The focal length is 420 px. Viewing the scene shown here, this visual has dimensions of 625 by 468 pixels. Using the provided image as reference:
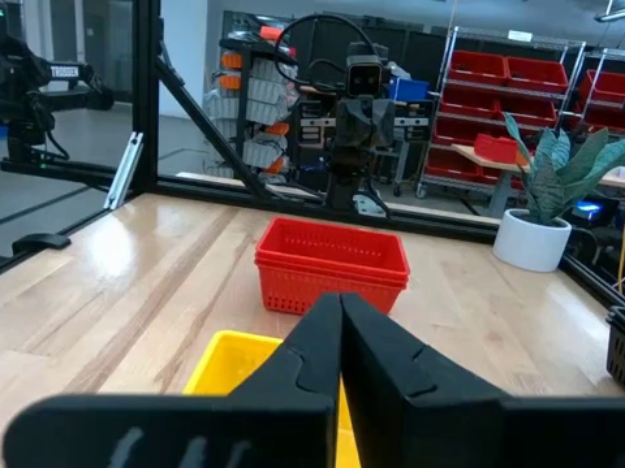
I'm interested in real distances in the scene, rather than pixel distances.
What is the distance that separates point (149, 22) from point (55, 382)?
57.5cm

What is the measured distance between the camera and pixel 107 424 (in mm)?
34

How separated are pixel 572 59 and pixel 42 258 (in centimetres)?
469.3

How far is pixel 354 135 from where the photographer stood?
1.786 feet

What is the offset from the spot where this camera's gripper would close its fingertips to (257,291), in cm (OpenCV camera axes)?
(-6.8, 4.6, 36.4)

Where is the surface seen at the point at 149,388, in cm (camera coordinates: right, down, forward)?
(-12.2, 11.5, 30.9)

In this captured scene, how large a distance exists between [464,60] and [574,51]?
3.292ft

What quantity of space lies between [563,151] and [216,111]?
2324 mm

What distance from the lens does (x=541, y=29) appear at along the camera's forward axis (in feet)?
13.147

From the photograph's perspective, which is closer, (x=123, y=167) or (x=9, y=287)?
(x=9, y=287)

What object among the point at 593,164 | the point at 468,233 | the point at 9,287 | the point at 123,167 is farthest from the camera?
the point at 468,233

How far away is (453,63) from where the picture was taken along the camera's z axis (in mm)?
3975

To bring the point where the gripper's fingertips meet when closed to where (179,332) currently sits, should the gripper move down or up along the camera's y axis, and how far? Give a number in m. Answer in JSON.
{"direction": "down", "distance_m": 0.070}

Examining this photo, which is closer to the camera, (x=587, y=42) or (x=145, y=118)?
(x=145, y=118)

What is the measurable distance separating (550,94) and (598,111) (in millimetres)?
444

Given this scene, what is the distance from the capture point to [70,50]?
13.055 feet

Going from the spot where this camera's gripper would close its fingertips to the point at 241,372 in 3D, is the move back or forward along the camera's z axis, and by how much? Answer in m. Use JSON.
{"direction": "forward", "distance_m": 0.156}

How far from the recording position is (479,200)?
14.846ft

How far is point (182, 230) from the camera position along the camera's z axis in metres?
0.609

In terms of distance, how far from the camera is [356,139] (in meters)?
0.546

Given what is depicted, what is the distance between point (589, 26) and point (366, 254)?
4660mm

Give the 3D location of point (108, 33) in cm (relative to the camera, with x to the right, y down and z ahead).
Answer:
(-195.6, -193.1, 396.8)

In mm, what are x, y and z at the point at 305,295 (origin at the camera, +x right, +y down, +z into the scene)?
(-8, 63, 430)

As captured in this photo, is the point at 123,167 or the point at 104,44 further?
the point at 104,44

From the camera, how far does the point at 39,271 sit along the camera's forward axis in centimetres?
44.5

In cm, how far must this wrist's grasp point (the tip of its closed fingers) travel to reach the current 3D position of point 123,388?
26.3

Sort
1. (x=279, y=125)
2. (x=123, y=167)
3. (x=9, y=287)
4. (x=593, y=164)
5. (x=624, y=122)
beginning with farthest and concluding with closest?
(x=624, y=122)
(x=279, y=125)
(x=123, y=167)
(x=593, y=164)
(x=9, y=287)
